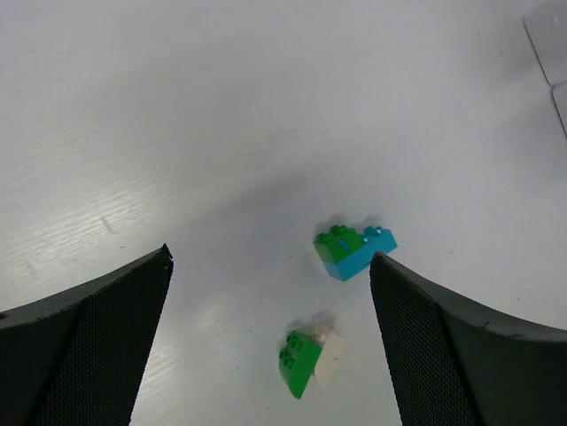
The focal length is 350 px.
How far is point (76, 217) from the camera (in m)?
0.277
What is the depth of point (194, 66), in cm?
30.2
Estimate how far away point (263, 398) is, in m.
0.320
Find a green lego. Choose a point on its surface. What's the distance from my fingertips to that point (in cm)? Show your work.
Where the fingertips would meet: pixel (268, 256), depth ≈ 14.9 cm
Green lego: pixel (299, 354), depth ≈ 29.9 cm
Ahead = object depth − fingertip depth = 29.9 − 14.9 = 15.0 cm
Right of the fingertips ≈ 2.1 cm
Down from the fingertips ≈ 10.3 cm
Total distance = √(ahead² + right² + down²) = √(15.0² + 2.1² + 10.3²) = 18.3 cm
